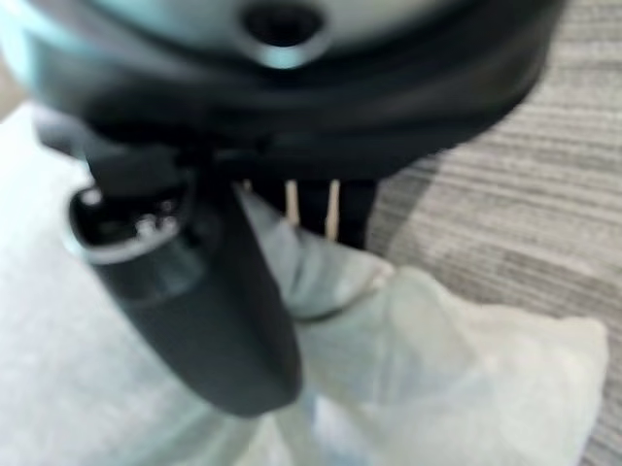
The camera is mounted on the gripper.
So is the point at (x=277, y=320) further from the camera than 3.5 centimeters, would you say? Yes
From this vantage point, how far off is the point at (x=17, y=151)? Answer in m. 0.091
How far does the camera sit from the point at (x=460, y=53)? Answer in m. 0.045
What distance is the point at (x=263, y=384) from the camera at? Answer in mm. 85
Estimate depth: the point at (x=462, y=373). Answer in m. 0.129
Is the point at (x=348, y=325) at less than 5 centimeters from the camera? No
